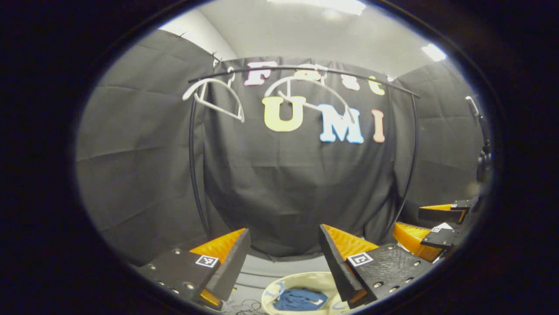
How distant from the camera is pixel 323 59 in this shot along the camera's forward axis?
0.95 m

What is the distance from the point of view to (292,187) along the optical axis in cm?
79.9

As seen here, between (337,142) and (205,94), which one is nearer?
(337,142)

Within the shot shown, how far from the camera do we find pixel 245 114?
37.95 inches

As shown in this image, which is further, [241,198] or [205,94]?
[205,94]

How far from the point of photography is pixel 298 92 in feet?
3.09

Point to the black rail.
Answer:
[305,68]

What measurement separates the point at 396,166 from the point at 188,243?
162.9cm

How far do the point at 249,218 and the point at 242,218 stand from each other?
0.06m

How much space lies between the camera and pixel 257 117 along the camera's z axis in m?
0.95

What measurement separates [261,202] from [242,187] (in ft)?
0.55

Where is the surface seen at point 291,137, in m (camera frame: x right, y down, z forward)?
(0.073, -0.156, 0.868)

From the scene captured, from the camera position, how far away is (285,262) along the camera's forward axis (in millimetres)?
901

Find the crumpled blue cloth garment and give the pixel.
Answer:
[300,299]

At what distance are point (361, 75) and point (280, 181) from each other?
73.4 cm

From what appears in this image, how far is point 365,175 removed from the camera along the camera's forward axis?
78.1cm

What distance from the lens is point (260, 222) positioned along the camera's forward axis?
82.3 centimetres

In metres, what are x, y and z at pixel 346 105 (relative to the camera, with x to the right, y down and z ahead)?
(0.473, -0.431, 0.830)
